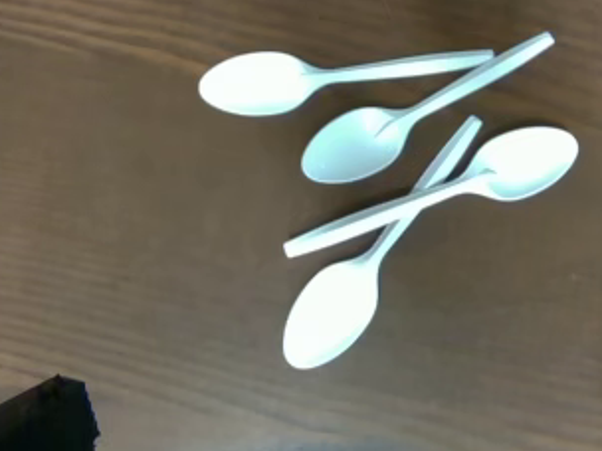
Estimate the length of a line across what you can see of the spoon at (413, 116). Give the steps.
Real size ~ 15.4 cm
Opposite edges: (303, 171), (537, 55)
Size in pixels = sqrt((537 - 303)**2 + (171 - 55)**2) = 261 px
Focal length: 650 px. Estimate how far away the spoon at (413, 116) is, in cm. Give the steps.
Depth = focal length * real size / size in pixels = 650 * 15.4 / 261 = 38.4 cm
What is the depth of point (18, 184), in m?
0.35
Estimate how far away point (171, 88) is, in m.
0.37
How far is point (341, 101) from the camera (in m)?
0.37
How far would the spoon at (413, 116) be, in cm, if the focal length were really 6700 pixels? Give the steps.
Depth = focal length * real size / size in pixels = 6700 * 15.4 / 261 = 395.3 cm
